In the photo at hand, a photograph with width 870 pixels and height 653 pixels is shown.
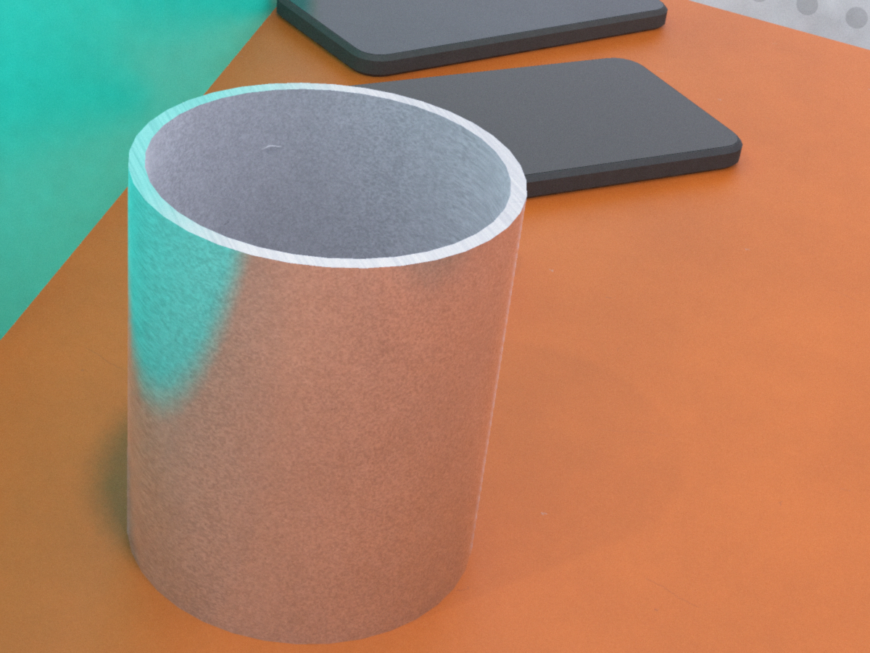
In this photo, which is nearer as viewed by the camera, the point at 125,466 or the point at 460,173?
the point at 460,173

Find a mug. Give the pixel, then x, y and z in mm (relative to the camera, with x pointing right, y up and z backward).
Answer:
[312,365], at (-22, -7, -278)

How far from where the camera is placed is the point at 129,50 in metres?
0.44

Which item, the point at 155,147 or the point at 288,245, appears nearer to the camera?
the point at 155,147

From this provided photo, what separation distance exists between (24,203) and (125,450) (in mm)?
72

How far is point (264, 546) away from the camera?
30.1cm

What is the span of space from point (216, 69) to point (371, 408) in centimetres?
27.5

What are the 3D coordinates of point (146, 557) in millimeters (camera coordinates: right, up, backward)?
(-59, -47, -322)

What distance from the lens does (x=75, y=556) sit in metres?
0.33

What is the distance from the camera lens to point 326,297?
0.27 m

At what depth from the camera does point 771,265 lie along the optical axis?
0.47m

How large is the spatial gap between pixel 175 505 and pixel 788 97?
344 millimetres

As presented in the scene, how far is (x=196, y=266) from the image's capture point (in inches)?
10.81

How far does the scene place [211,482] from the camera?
0.973 ft

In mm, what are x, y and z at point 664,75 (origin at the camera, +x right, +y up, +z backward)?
(84, 92, -580)

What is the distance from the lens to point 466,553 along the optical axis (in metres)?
0.33

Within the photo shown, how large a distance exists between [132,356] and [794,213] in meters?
0.26

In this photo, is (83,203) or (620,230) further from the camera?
(620,230)
